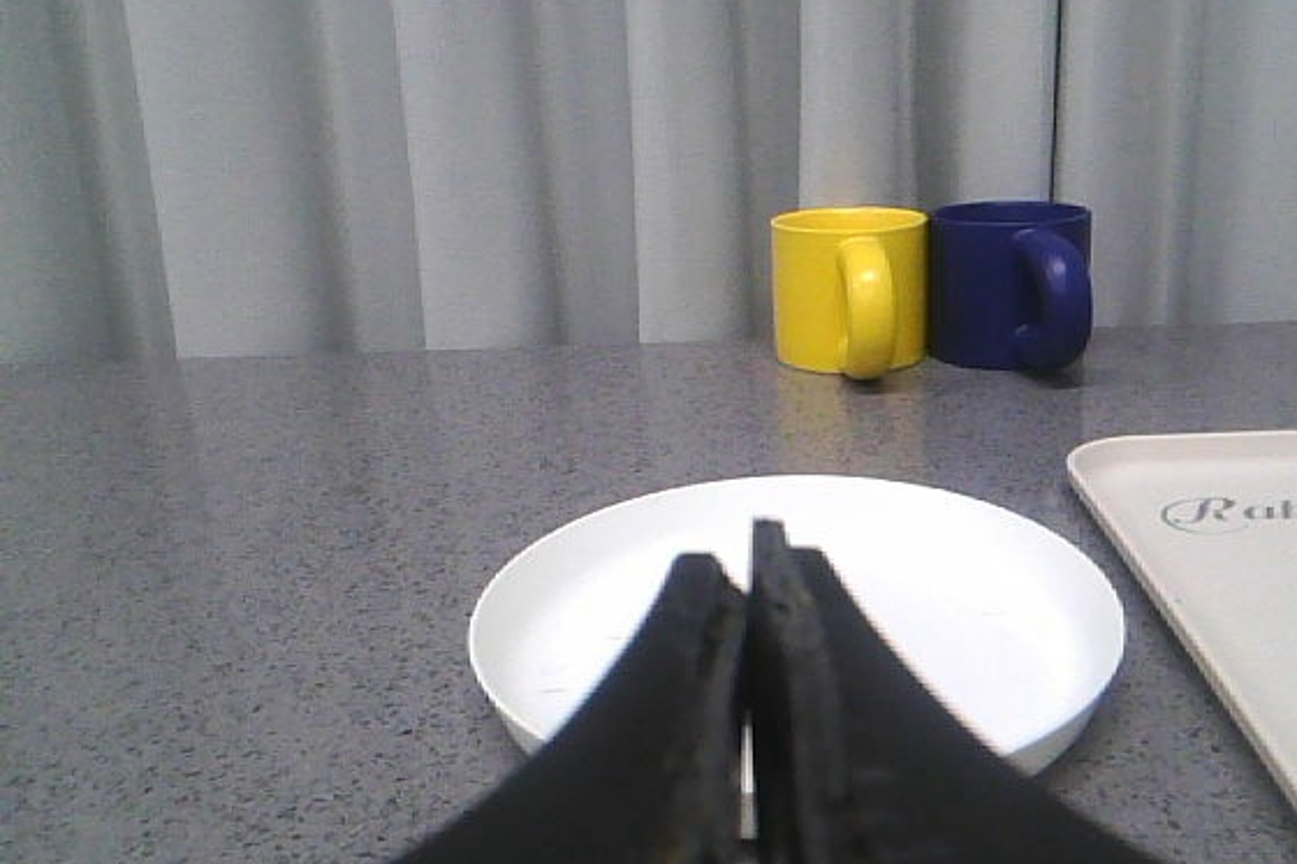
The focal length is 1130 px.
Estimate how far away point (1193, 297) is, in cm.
71.9
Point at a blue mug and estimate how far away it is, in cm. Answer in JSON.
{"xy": [1006, 260], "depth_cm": 60.5}
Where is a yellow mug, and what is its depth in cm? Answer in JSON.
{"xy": [846, 265], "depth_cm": 59.6}
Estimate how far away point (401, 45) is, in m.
0.679
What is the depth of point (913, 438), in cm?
52.3
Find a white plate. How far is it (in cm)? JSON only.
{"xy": [990, 603], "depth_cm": 35.9}
